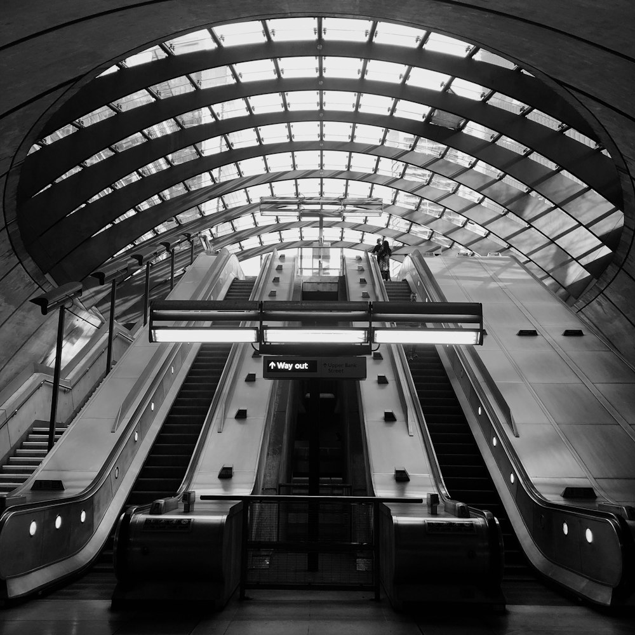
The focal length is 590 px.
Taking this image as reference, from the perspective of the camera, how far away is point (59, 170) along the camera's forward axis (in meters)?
20.2

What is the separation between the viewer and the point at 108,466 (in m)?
8.93

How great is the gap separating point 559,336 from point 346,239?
35.8m

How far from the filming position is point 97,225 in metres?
25.5

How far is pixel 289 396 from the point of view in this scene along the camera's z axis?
13922 millimetres

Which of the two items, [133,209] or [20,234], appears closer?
[20,234]

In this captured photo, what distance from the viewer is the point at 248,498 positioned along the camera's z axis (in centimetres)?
652

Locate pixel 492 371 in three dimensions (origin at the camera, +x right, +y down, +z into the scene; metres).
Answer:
(3.70, 1.13, 12.43)

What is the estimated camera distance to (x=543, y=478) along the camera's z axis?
8.84 meters

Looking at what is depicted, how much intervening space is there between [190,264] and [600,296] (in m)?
14.9

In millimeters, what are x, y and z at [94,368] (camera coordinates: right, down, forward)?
(-6361, 1457, 16750)

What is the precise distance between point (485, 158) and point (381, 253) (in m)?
6.43

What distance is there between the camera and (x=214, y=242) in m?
43.2

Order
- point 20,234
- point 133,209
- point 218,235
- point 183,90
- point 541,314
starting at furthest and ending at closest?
point 218,235 > point 133,209 > point 183,90 > point 20,234 > point 541,314

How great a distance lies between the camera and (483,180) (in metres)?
29.4

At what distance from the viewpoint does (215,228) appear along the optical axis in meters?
42.5

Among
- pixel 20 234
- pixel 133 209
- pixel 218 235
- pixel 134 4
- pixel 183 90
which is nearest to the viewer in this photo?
pixel 134 4

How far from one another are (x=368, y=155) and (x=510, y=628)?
3085 centimetres

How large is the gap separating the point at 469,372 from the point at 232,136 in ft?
70.1

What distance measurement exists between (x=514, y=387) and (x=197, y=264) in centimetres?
1349

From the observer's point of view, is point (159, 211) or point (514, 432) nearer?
point (514, 432)

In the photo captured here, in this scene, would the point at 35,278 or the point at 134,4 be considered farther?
the point at 35,278

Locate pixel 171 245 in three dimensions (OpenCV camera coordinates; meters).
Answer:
(-4.53, -2.23, 18.20)
